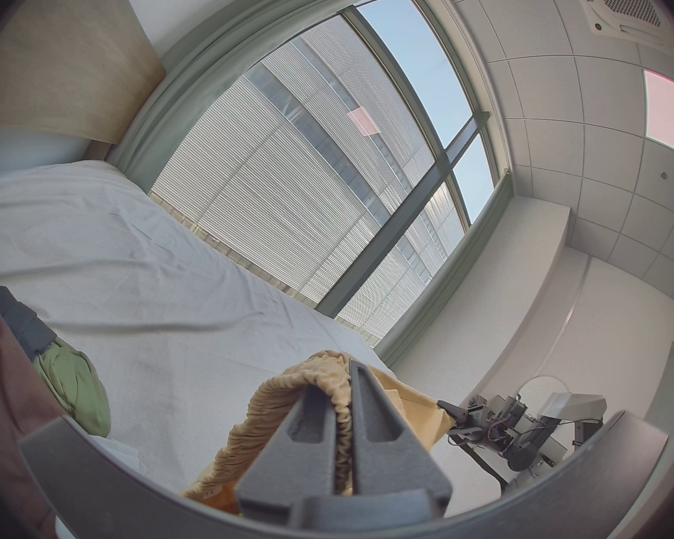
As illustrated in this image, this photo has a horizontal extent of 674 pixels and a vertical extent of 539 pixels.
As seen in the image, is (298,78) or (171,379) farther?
(298,78)

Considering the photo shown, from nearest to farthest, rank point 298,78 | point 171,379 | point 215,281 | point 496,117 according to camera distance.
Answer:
point 171,379, point 215,281, point 298,78, point 496,117

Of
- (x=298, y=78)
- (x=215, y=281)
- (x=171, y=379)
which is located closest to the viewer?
(x=171, y=379)

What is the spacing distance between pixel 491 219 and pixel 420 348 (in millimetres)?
1665

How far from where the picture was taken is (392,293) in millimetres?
1834

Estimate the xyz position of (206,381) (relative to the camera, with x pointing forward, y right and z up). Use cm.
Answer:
(31.9, -24.9, -21.8)

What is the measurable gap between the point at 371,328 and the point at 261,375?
1.54m

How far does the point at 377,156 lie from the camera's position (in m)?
1.31

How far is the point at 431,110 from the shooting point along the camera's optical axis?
1336 millimetres

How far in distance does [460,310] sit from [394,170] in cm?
157.1

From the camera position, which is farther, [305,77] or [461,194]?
[461,194]

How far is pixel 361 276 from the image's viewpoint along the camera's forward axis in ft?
4.87

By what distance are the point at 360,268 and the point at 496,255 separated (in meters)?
1.70

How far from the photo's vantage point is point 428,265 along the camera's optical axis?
76.73 inches

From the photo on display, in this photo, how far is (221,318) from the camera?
523mm

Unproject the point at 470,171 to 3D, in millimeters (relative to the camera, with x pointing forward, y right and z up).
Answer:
(1799, 1456, 1045)

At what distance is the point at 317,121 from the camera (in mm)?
1034

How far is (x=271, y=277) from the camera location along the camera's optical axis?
1.29 metres

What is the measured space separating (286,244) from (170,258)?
2.523 feet

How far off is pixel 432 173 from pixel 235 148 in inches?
59.97

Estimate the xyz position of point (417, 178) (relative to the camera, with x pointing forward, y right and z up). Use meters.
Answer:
(1.565, 0.690, 0.777)

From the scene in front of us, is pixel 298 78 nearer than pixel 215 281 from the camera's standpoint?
No

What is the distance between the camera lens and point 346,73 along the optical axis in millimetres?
963
